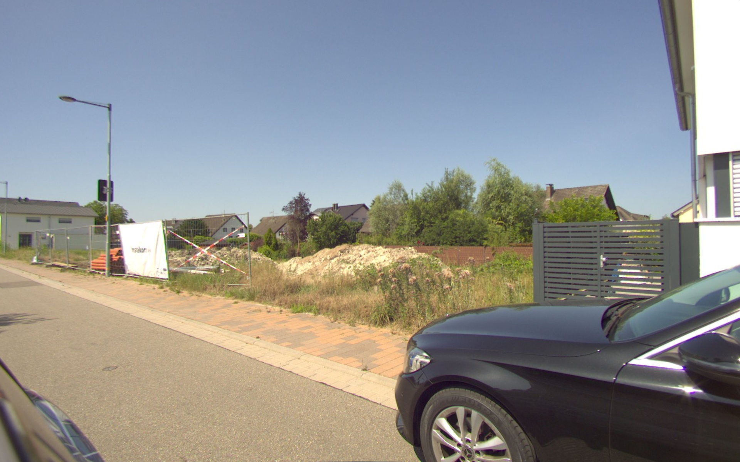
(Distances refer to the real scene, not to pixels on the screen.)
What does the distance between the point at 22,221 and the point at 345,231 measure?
5103 centimetres

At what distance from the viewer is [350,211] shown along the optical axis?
3105 inches

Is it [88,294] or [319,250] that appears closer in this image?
[88,294]

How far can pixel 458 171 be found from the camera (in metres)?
45.7

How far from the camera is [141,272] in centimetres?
1279

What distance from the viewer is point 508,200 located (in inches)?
1459

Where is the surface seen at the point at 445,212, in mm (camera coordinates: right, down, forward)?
(8387, -1760, 39822)

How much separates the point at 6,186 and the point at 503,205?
148 feet

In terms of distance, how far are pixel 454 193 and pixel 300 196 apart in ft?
72.9

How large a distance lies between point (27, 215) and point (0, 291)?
62794 mm

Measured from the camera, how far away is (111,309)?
8.08 meters

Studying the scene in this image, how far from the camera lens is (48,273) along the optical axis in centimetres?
1740

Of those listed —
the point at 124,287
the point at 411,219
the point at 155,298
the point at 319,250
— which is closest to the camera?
the point at 155,298

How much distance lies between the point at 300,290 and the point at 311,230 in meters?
38.3

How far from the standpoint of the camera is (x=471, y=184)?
4449 cm

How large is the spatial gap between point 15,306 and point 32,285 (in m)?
5.05

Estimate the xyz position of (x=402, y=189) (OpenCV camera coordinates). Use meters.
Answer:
(4.33, -4.39, 43.85)

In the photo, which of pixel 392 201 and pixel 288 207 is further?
pixel 288 207

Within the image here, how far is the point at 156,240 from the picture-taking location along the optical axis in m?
11.8

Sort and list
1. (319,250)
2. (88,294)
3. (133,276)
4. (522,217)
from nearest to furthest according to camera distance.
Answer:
(88,294)
(133,276)
(522,217)
(319,250)

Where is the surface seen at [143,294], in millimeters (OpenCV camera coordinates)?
(-5831, 1672, 10181)

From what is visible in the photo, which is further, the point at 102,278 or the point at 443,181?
the point at 443,181

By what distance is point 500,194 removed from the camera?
37024mm
